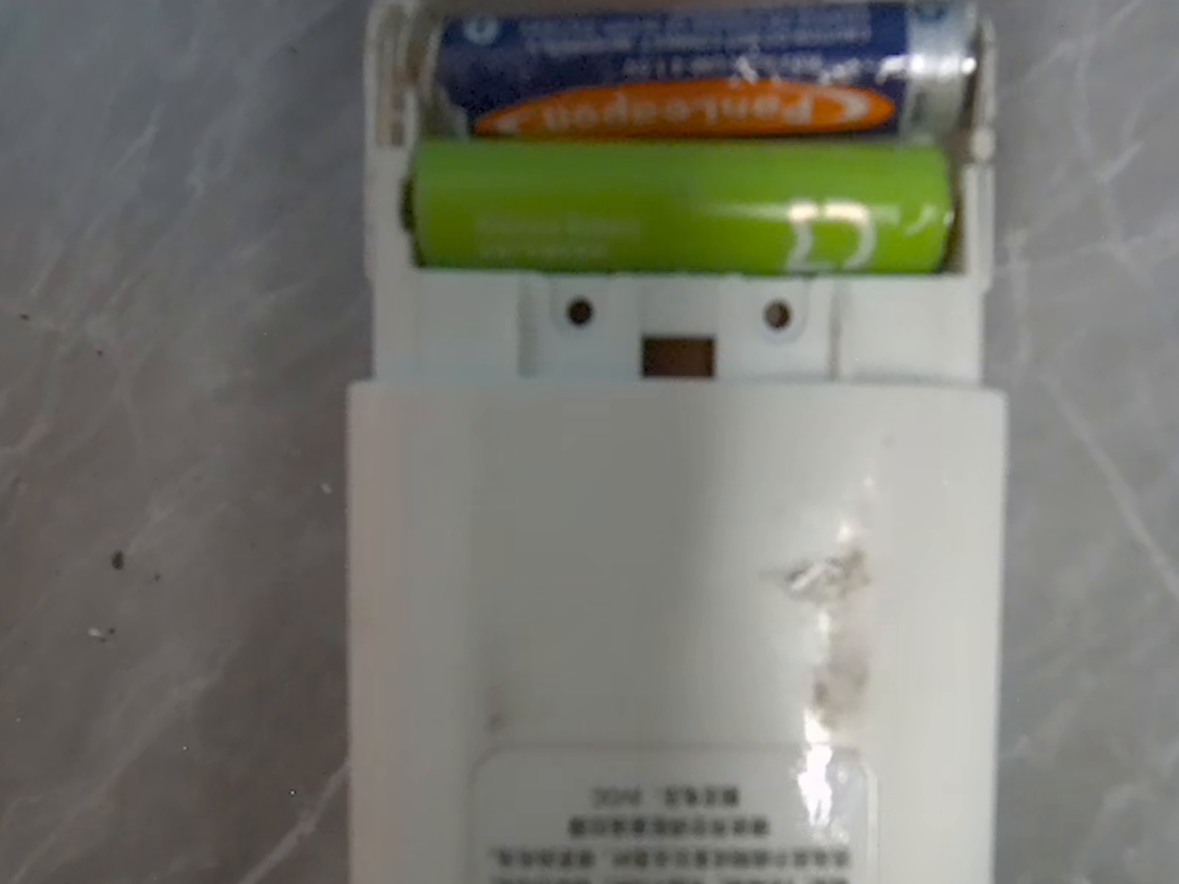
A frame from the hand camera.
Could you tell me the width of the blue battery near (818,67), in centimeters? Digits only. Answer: 1.0
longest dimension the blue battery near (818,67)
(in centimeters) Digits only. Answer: 4.5
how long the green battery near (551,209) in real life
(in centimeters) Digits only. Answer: 4.3
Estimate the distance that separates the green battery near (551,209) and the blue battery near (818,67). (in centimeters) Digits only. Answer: 2.5
